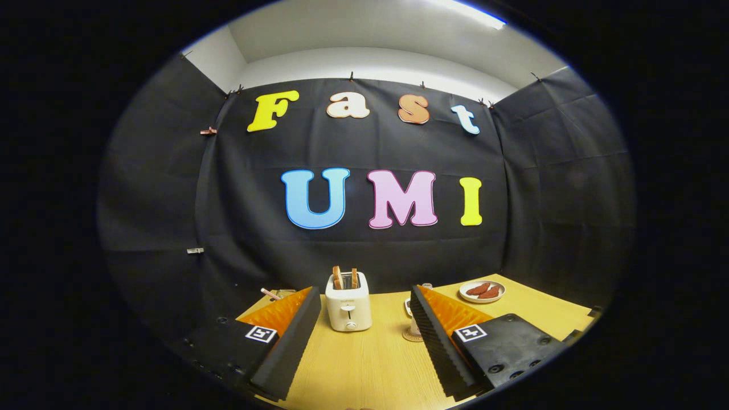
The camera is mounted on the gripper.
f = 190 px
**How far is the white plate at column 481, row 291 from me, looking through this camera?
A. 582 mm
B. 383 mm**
A

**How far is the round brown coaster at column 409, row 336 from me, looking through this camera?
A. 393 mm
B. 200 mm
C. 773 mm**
A

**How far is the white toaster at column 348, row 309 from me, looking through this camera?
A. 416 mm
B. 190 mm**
A

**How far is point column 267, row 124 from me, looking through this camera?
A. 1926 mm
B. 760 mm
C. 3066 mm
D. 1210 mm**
B

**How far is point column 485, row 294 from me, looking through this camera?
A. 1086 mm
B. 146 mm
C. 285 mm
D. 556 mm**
D

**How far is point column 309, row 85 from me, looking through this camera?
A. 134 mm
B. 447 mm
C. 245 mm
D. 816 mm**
D

